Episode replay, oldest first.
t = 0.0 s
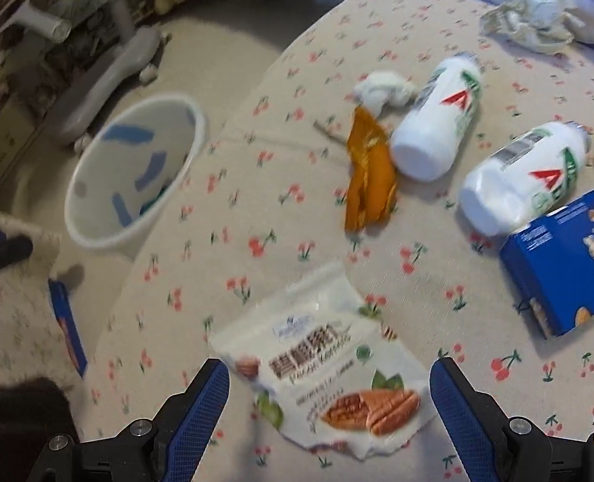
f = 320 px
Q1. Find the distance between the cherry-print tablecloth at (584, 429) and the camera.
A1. Approx. 3.7 inches.

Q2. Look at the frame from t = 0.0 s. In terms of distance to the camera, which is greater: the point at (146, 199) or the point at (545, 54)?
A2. The point at (146, 199).

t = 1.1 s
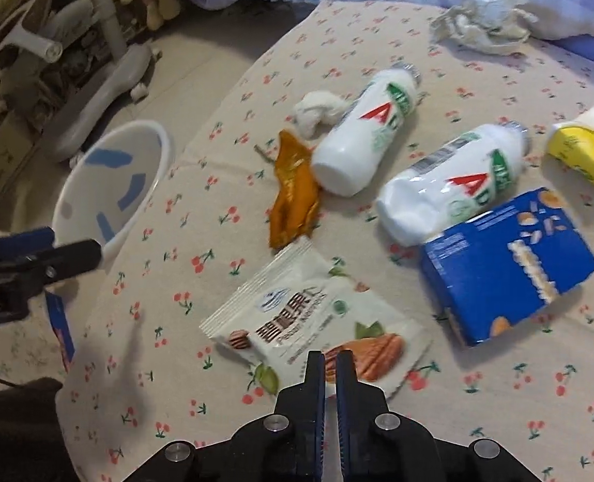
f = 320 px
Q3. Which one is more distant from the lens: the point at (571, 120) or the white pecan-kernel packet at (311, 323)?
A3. The point at (571, 120).

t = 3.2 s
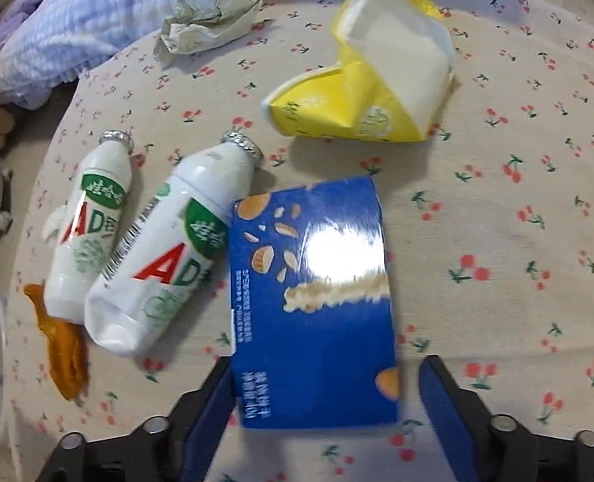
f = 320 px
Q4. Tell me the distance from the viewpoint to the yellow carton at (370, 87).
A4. Approx. 4.2 inches.

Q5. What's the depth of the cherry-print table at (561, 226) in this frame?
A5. Approx. 4.7 inches.

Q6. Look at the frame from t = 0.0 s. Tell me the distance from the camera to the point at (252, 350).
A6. Approx. 5.7 inches.

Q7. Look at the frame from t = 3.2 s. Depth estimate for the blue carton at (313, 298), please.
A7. Approx. 4.3 inches.

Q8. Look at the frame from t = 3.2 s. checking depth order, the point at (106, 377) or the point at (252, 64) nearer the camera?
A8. The point at (106, 377).

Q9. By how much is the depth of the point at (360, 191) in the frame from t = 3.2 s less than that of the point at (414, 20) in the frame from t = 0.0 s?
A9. 5.2 inches.

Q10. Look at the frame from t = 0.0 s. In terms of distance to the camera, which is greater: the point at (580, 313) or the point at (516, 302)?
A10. The point at (516, 302).

